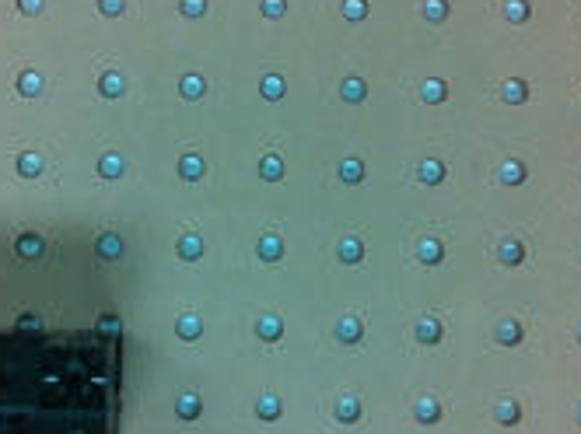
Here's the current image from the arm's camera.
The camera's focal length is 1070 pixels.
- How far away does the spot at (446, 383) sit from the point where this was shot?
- about 33.7cm
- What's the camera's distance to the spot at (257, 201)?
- about 33.5cm
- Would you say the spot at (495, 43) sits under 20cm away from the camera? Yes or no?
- no
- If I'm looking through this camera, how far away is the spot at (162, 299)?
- about 33.3cm
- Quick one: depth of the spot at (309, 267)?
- about 33.6cm
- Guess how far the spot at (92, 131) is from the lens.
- about 33.2cm
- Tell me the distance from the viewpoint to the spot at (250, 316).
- about 33.4cm
